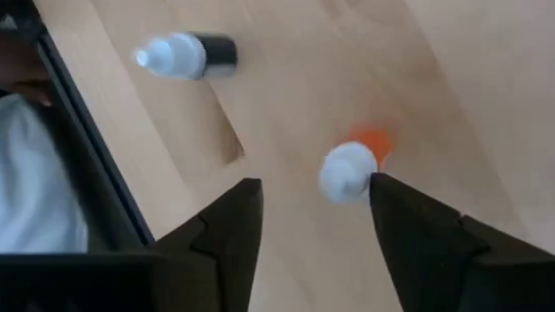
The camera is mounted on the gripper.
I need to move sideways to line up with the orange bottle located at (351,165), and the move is 0.010 meters to the right.
